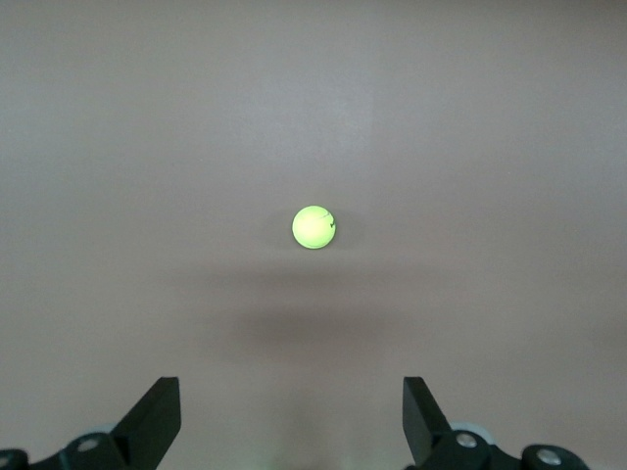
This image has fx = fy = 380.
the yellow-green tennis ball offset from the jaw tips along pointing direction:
38.8 centimetres
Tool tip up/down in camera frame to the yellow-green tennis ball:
up
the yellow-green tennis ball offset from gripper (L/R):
right: 0.6 centimetres
